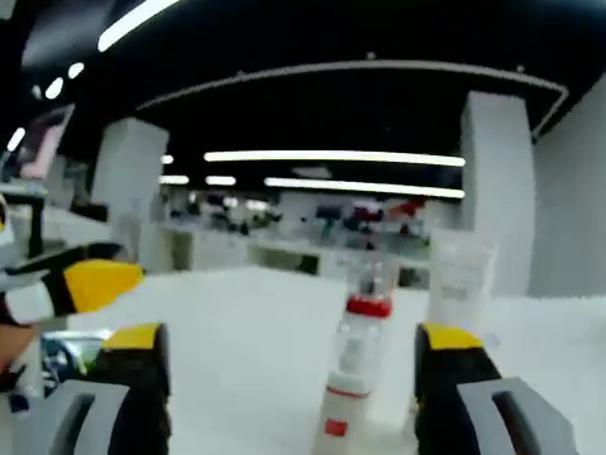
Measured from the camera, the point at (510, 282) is 1.97 metres away.
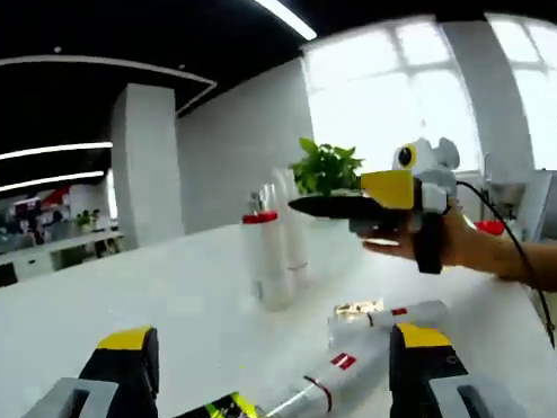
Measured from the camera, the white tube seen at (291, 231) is 0.36 metres away.
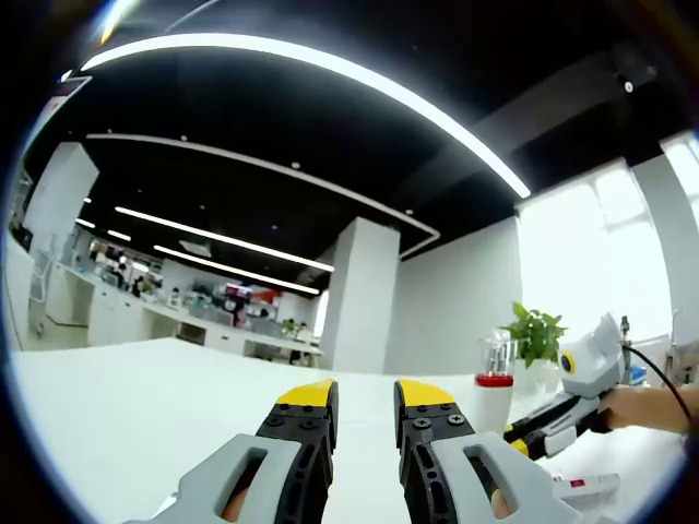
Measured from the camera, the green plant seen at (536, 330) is 0.70 metres away.
